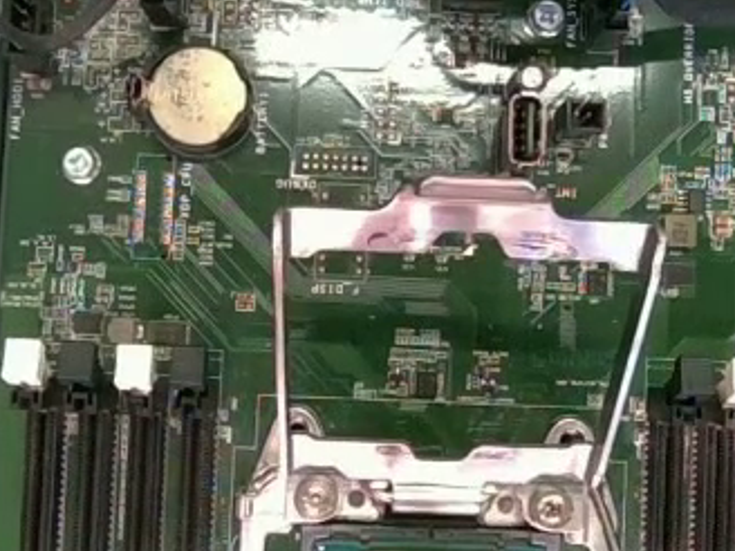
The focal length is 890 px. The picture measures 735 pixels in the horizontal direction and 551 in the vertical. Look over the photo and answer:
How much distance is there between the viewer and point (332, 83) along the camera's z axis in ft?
0.606

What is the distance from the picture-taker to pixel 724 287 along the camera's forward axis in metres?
0.184

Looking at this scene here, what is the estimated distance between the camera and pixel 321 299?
0.182 metres

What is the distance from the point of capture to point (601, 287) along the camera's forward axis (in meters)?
0.182

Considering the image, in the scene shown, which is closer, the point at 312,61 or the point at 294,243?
the point at 294,243

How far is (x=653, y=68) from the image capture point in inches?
7.35

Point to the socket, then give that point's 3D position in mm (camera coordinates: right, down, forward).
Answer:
(435, 498), at (13, 44, 174)

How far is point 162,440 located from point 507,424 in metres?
0.069

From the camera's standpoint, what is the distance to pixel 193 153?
18.2 centimetres

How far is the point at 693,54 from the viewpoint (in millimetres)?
187

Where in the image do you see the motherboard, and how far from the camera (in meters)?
(335, 104), 0.185 meters

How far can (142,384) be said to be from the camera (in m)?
0.162

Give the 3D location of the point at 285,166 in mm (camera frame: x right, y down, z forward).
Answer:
(-17, -22, 183)

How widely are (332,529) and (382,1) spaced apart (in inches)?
4.27

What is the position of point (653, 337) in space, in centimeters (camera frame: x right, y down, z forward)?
(5.9, 1.3, 18.2)

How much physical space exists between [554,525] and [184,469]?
7.4 cm

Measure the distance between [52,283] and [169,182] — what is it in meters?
0.031

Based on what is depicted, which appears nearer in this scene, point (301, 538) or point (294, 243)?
point (294, 243)
